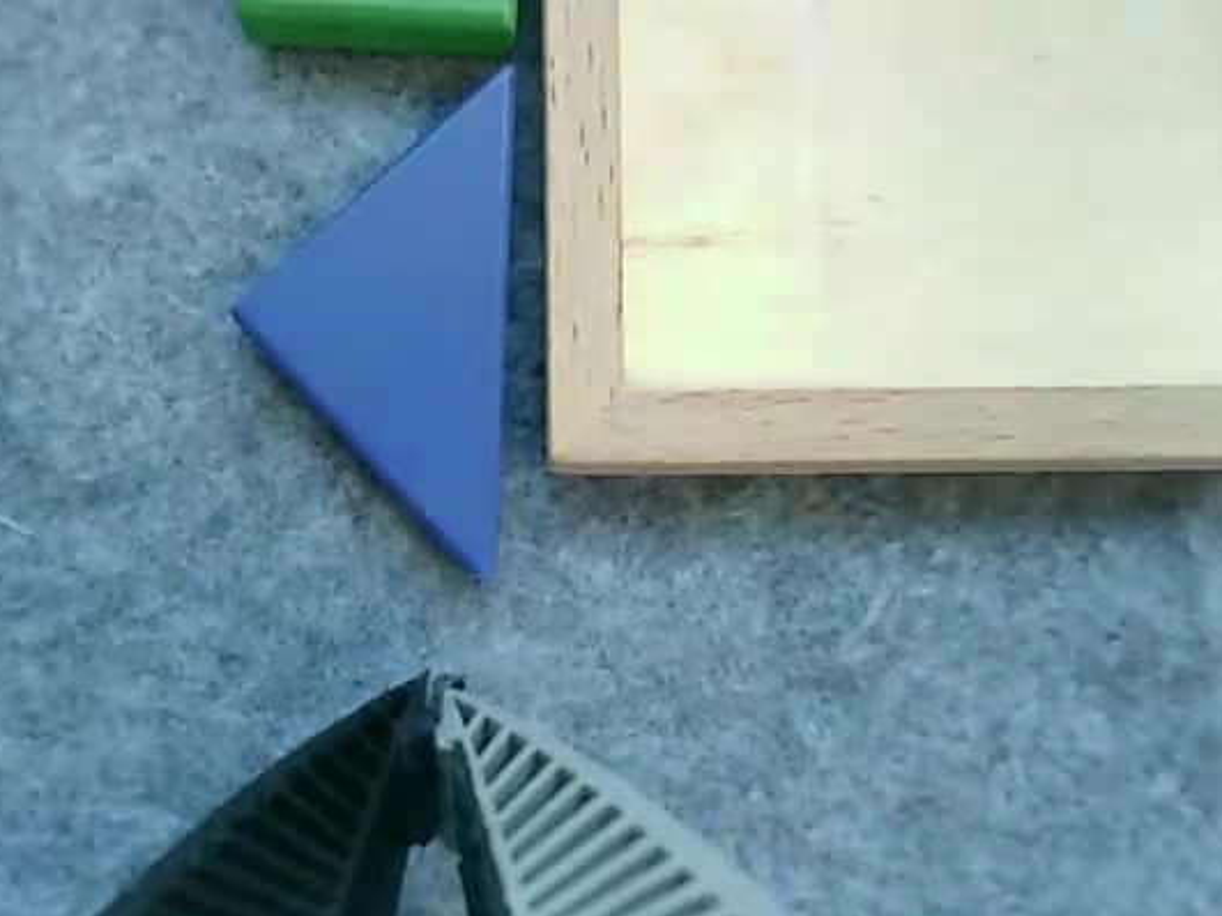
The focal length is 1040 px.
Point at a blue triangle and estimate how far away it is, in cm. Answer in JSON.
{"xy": [378, 316], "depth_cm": 12.7}
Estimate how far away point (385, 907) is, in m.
0.11
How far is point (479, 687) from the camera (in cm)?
13.3
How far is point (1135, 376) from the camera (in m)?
0.14
